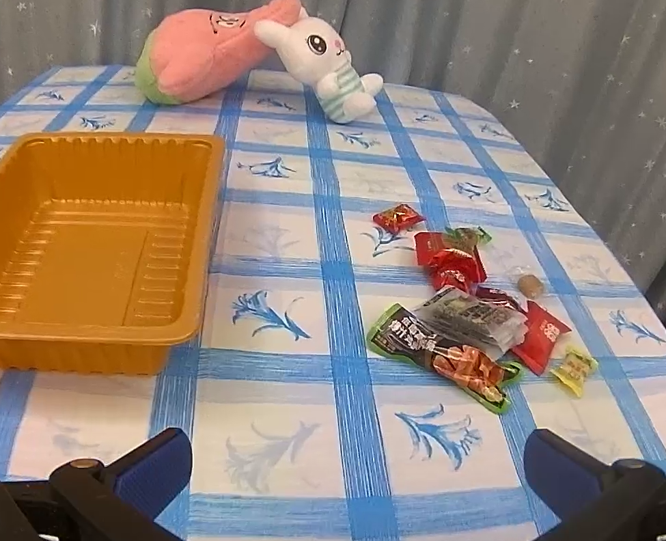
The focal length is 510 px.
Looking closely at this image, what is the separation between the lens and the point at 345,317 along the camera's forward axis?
0.402 m

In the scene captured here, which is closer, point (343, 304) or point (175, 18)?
point (343, 304)

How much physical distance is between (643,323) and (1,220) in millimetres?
622

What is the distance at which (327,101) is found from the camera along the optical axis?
0.675 m

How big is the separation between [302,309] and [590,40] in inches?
34.84

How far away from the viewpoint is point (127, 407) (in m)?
0.302

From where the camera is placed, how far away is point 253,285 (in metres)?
0.413

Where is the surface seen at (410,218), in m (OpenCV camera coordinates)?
(0.077, -0.053, 0.509)

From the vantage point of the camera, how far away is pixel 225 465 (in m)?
0.283

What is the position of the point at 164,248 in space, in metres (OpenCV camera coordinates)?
(-0.148, -0.020, 0.432)

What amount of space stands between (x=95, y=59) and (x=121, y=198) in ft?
1.746

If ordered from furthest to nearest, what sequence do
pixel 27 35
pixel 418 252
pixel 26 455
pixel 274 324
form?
pixel 27 35 → pixel 418 252 → pixel 274 324 → pixel 26 455

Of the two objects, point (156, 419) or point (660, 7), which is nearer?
point (156, 419)

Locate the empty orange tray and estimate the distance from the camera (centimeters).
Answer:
[59,267], 39.2 centimeters

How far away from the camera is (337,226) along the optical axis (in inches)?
19.69

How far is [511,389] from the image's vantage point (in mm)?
364

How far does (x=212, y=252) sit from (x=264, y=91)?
0.430 m

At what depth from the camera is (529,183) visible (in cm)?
65.1
